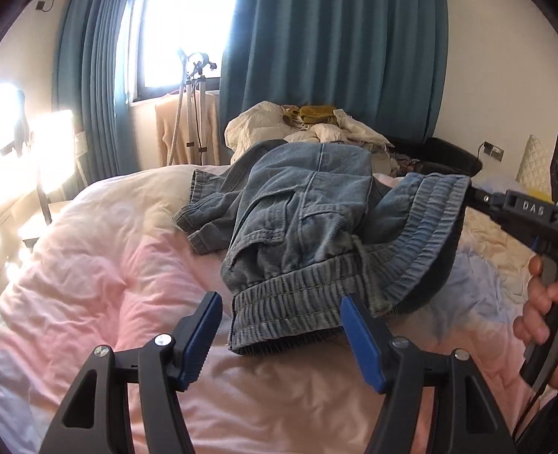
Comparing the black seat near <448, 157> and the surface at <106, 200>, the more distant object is the black seat near <448, 157>.
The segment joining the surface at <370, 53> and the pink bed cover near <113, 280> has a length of 71 inches.
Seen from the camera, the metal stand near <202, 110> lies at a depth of 41 inches.
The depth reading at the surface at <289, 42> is 42 inches.
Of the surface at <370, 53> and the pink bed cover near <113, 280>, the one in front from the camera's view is the pink bed cover near <113, 280>.
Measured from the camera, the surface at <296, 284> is 7 inches away.
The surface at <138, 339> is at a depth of 7 inches.
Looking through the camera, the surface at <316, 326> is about 6 inches away.
